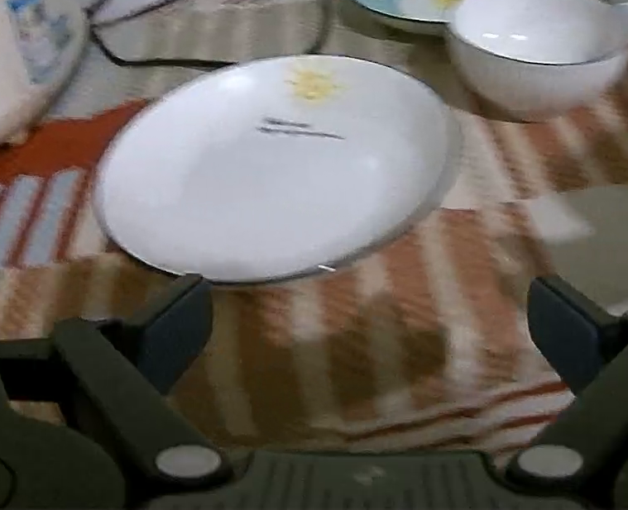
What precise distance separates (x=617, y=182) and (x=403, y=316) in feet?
0.488

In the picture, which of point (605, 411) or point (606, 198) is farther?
point (606, 198)

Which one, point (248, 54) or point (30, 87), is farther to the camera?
point (248, 54)

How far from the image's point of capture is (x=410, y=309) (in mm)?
281

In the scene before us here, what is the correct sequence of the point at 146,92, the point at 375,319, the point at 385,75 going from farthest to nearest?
the point at 146,92, the point at 385,75, the point at 375,319

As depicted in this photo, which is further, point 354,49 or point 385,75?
point 354,49

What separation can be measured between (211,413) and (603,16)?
0.336m

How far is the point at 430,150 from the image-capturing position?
334 mm

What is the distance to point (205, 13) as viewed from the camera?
21.35 inches

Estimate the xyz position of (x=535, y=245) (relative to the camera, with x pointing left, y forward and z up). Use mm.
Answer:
(-110, 295, 2)

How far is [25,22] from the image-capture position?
0.386 meters

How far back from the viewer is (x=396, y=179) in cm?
34.0

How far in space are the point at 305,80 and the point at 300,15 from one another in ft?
0.506

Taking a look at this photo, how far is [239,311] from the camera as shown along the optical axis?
0.292 m

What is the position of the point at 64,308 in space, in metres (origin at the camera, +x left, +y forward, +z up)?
(0.130, 0.306, -0.032)

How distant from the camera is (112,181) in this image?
0.333m

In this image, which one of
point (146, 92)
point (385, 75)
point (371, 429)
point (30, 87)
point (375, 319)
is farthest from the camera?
point (146, 92)

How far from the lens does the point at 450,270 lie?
0.964ft

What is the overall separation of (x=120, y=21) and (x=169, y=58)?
0.139 m

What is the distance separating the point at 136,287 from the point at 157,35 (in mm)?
311

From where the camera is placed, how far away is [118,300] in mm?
305

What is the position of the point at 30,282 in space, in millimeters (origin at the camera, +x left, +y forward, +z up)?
(160, 325, -21)

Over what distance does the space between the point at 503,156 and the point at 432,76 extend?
10.6 cm
